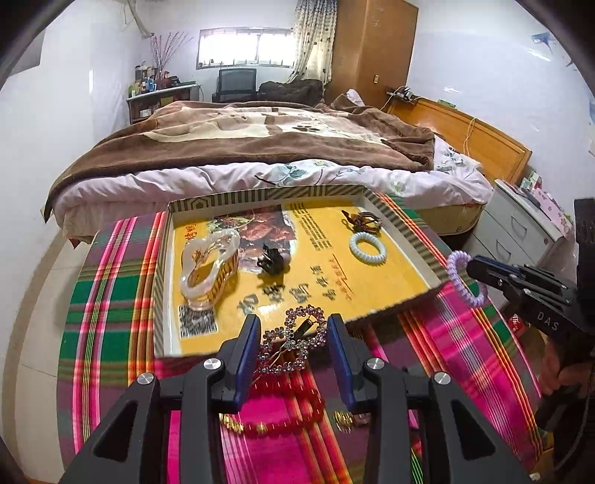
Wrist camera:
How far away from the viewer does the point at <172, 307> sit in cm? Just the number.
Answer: 20.8
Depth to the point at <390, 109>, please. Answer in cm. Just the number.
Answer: 172.3
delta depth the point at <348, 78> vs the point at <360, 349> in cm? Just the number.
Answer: 156.0
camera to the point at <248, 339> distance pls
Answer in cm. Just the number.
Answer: 9.4
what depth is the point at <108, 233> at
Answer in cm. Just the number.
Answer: 27.2
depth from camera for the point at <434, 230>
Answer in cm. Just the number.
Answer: 84.7
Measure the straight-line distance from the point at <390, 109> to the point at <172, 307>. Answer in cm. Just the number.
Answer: 238.4
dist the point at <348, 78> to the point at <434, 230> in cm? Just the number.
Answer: 181.7
